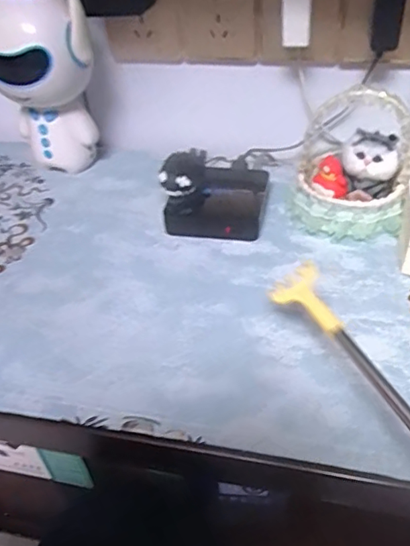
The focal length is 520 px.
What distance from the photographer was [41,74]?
55.7 centimetres

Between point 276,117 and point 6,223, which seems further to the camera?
point 276,117

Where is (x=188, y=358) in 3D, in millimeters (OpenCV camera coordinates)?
(-13, 71, 409)

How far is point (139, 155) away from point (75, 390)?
1.256 ft

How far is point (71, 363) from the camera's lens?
41.2cm

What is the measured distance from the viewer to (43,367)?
16.15 inches

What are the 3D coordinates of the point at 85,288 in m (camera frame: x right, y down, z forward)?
(-0.109, 0.017, 0.484)

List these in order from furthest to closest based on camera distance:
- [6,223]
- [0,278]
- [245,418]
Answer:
[6,223], [0,278], [245,418]

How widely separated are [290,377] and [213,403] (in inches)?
2.49

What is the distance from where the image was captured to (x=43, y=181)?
2.094ft

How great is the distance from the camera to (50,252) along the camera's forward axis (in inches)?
20.82

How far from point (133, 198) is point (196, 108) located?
0.477ft

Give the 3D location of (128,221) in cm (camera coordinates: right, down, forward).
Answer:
(-7.9, -4.9, 56.3)

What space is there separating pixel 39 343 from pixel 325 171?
1.001 feet

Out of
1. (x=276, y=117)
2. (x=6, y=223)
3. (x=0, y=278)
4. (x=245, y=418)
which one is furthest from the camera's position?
(x=276, y=117)

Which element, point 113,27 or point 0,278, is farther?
point 113,27

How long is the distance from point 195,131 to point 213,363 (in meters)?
0.367

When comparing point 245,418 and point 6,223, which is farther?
point 6,223

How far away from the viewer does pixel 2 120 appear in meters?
0.767

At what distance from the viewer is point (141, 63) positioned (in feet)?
2.078

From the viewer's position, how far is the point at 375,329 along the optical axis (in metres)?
0.425

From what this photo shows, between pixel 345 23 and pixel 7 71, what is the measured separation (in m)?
0.338

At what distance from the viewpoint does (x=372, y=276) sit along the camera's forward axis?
1.572 feet
